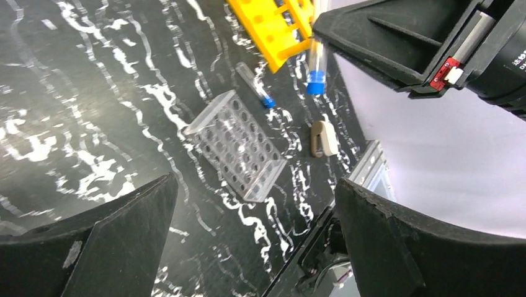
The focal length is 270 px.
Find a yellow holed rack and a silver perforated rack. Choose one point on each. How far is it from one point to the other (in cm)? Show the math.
Yellow holed rack: at (258, 12), depth ≈ 40.7 cm
Silver perforated rack: at (231, 140), depth ≈ 36.4 cm
Offset across the image ≈ 20.1 cm
Depth offset = 40.7 - 36.4 = 4.3 cm
Straight-line distance = sqrt(offset across the image^2 + depth offset^2) = sqrt(20.1^2 + 4.3^2) = 20.6 cm
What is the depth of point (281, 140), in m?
0.44
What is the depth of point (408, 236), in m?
0.08
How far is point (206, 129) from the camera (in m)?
0.34
